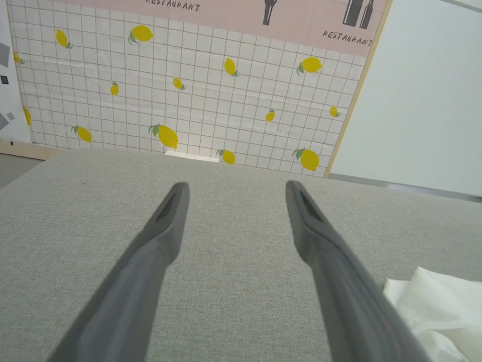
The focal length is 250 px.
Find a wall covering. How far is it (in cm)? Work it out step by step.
Position in the image: (211, 78)
Endpoints: (20, 88), (355, 88)
Size in the image = 355 - 20 = 335 px
Actual size ~ 126.9 cm
Depth = focal length * actual size / size in the image = 250 * 126.9 / 335 = 94.7 cm
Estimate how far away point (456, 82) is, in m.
1.008
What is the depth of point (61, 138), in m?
1.025
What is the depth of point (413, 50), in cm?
95.7
